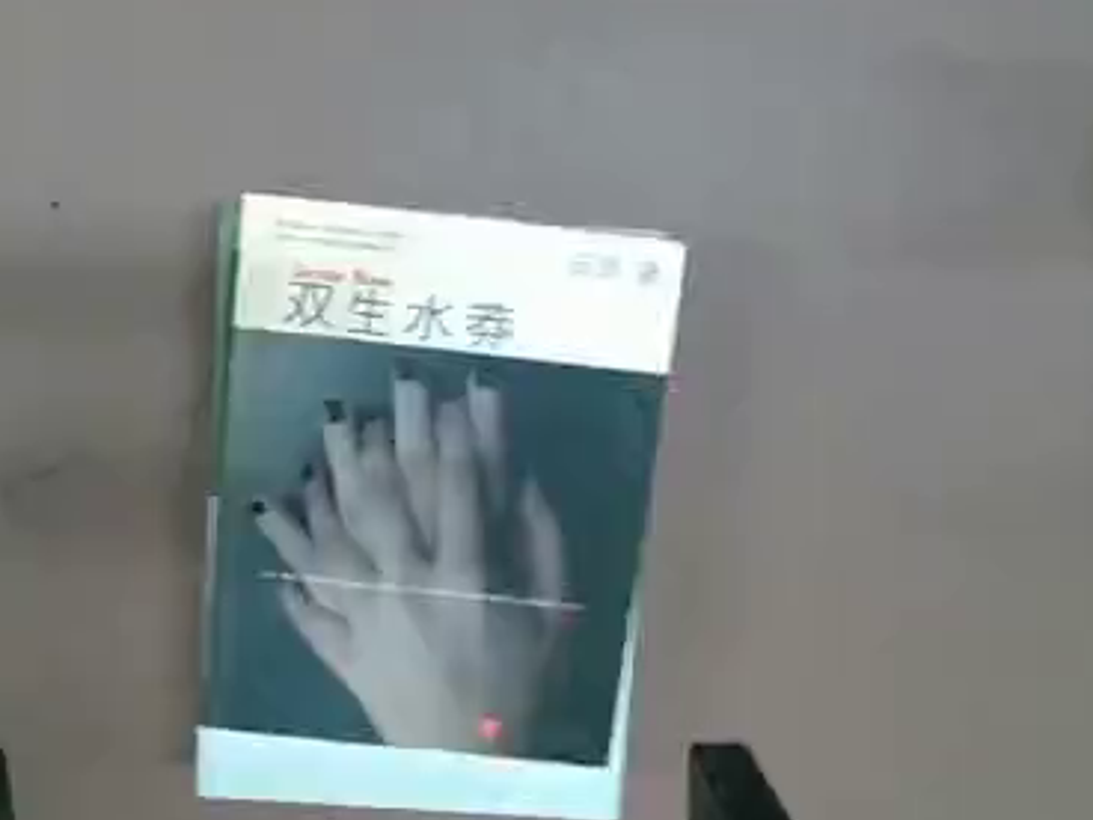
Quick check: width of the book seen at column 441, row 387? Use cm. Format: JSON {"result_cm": 16.6}
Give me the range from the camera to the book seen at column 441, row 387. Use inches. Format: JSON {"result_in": 17.2}
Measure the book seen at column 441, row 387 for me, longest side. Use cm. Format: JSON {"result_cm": 24.4}
